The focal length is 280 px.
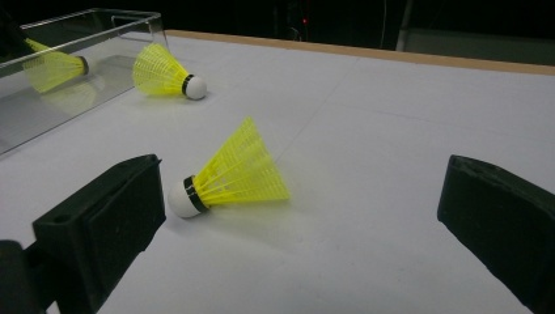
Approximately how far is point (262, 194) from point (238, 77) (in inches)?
9.54

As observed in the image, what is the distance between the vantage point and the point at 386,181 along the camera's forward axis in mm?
222

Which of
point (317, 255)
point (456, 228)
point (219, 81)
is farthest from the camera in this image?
point (219, 81)

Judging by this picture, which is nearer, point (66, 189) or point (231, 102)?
point (66, 189)

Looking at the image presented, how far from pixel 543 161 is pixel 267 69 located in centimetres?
31.6

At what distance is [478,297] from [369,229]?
65 millimetres

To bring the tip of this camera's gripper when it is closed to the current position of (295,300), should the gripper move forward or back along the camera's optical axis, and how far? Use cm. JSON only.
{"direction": "forward", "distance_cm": 4.2}

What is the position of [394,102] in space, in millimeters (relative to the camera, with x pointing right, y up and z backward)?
(131, 61, -314)

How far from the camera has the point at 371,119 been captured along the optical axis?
0.290 m

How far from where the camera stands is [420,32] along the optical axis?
137.9 cm

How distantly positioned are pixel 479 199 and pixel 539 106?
1.039ft

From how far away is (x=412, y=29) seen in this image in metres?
1.397

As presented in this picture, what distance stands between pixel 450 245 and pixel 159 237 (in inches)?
7.42

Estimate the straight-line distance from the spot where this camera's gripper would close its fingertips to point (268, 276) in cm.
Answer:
8.3

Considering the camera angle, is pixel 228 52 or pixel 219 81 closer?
pixel 219 81

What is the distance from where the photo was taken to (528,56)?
47.12 inches

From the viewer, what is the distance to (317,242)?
18.3 centimetres

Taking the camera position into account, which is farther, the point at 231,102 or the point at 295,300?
the point at 231,102

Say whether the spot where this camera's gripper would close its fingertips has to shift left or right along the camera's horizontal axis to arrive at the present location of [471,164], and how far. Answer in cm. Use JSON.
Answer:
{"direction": "right", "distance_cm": 4.6}

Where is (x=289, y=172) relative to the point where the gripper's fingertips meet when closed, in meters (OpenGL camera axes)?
(0.002, -0.003, -0.123)

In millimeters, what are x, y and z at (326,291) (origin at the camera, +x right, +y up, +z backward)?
(28, -74, -158)

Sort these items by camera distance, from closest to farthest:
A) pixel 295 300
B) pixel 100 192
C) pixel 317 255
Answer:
pixel 100 192 < pixel 295 300 < pixel 317 255

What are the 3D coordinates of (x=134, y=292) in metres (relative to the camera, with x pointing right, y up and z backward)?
(-0.082, -0.078, -0.163)

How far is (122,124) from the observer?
0.309 meters

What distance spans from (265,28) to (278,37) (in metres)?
0.159

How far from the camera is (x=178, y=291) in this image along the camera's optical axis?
16.2cm

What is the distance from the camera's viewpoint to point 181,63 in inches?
17.55
